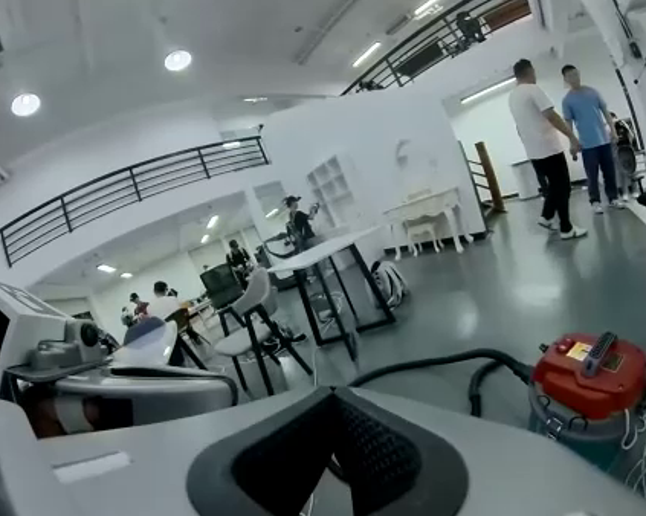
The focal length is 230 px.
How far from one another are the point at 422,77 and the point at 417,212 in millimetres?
3513

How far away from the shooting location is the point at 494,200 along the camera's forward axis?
11.251 ft

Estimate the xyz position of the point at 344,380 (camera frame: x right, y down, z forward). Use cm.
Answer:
(12.7, 75.2, 129.9)

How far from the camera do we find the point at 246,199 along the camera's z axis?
5.123 m

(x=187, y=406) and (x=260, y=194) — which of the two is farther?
(x=260, y=194)

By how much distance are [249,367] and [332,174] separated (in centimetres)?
322.7

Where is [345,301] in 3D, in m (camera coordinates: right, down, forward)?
(0.256, 0.490, 2.550)

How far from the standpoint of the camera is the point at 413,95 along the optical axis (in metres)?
2.594

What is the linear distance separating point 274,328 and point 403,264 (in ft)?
7.047

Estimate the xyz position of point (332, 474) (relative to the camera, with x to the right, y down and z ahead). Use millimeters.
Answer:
(28, 860, 705)

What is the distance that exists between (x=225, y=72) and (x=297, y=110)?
107.56 inches

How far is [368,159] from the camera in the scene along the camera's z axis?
3.427 m

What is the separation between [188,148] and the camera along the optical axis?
4.480 meters

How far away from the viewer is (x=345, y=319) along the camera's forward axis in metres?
2.111

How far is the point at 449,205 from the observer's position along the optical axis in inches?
96.94

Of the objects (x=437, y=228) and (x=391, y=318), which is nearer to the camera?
(x=391, y=318)

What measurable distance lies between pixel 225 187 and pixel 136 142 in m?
2.157

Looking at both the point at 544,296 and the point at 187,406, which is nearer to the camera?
the point at 187,406

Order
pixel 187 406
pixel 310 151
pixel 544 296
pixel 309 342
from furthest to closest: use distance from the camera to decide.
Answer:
pixel 310 151, pixel 309 342, pixel 544 296, pixel 187 406

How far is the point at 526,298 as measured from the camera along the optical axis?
120.8cm

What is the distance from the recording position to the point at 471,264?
2.094 meters

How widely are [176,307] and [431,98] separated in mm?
4315

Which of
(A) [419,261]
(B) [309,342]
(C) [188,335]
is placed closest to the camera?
(B) [309,342]
